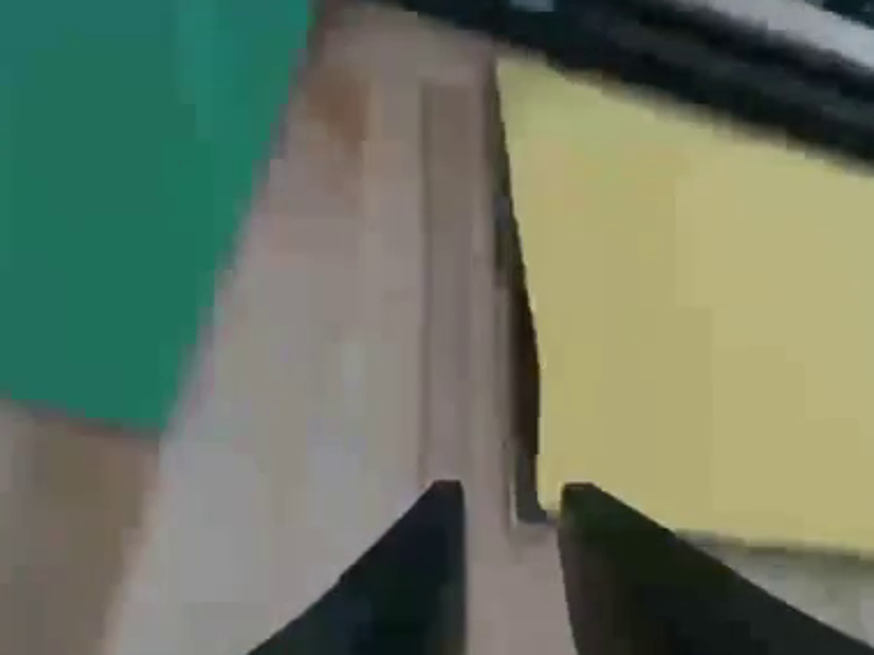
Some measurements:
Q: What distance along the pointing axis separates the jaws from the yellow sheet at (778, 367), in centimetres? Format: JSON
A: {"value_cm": 17.4}
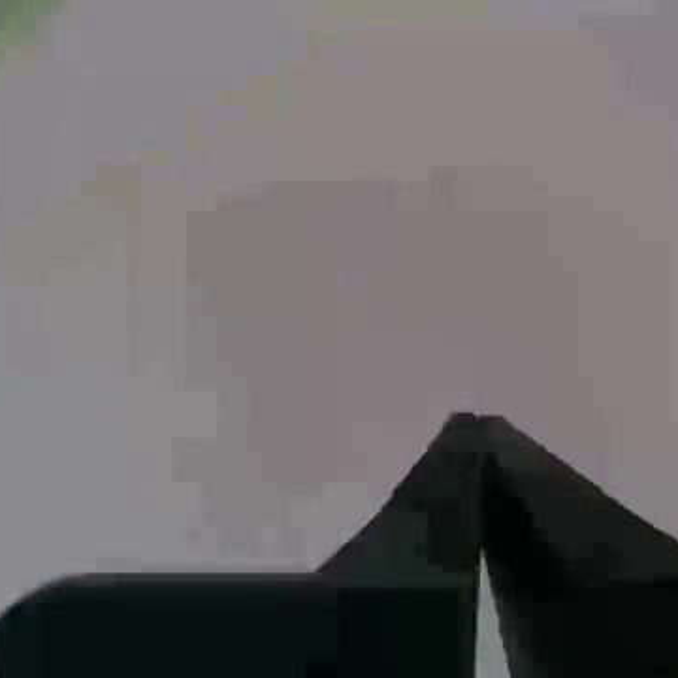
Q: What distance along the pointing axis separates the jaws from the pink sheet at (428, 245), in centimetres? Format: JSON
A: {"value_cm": 2.9}
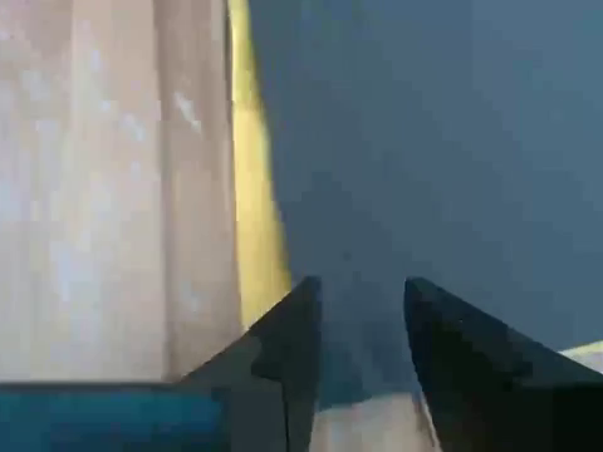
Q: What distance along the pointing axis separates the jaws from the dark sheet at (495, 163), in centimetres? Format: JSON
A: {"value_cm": 5.8}
